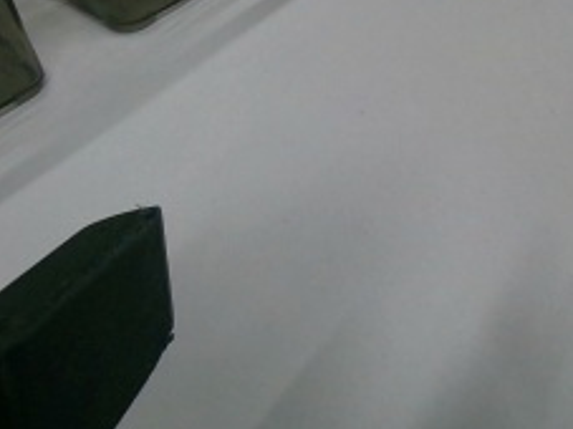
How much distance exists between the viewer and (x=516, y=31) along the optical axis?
21.5 centimetres

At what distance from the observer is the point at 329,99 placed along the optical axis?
193 millimetres

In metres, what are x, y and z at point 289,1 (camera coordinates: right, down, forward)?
(0.002, -0.089, 0.228)

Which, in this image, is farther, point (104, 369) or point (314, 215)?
point (314, 215)

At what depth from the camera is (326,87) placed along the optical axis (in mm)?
197

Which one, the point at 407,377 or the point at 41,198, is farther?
the point at 41,198

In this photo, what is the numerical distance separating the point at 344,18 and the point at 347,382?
0.488ft

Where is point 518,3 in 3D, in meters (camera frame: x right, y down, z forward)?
(0.102, -0.093, 0.226)

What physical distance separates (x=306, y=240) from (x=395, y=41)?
100 mm

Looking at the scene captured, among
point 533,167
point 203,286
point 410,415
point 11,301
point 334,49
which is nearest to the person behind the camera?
point 11,301

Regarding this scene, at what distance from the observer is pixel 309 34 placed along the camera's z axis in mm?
216

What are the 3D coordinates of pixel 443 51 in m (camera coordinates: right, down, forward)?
(0.062, -0.064, 0.208)

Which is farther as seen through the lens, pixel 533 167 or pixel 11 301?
pixel 533 167

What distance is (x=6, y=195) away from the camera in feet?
0.569

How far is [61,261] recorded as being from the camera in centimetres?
7.8

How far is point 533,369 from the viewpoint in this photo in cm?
13.3

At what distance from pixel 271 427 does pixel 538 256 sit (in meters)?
0.088

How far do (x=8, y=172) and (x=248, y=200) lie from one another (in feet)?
0.239

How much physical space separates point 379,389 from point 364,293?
26 millimetres

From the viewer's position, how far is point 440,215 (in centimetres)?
16.2

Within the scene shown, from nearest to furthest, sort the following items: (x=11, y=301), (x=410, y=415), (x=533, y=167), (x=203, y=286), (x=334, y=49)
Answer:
1. (x=11, y=301)
2. (x=410, y=415)
3. (x=203, y=286)
4. (x=533, y=167)
5. (x=334, y=49)

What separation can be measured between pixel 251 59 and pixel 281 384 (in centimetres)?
12.3

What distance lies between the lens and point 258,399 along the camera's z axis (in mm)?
134
